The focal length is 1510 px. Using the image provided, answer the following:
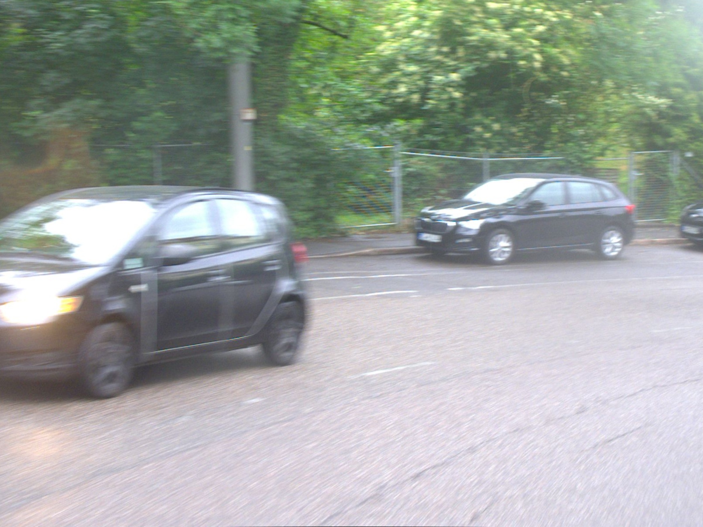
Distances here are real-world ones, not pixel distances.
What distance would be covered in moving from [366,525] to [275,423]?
287cm

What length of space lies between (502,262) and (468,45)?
866 cm

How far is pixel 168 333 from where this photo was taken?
1161cm

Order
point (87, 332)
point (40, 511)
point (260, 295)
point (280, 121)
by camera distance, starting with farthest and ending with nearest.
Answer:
point (280, 121) > point (260, 295) > point (87, 332) > point (40, 511)

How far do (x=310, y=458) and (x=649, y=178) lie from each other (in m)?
29.2

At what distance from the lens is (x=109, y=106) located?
26519 millimetres

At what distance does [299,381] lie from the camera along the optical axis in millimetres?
12178

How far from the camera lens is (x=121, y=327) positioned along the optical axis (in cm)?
1096

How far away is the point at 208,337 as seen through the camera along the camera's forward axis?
11887 mm

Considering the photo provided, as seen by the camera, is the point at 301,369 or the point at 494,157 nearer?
the point at 301,369

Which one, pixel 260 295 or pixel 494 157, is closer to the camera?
pixel 260 295

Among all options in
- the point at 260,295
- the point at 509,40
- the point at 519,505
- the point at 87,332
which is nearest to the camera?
the point at 519,505

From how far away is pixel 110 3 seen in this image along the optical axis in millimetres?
26921

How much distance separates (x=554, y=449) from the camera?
32.0 feet

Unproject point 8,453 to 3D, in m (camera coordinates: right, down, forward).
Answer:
(-1.96, 1.08, 8.61)

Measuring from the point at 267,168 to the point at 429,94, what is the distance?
261 inches

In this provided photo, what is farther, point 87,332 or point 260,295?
point 260,295

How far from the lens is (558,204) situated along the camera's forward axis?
25610 millimetres

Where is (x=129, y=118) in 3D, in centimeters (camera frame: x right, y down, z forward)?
(-407, -265, 2758)

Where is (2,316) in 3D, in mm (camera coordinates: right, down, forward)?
(-2534, 385, 10917)

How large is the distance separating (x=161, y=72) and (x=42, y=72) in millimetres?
2686

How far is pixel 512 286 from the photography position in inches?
842

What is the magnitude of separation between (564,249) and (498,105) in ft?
25.4
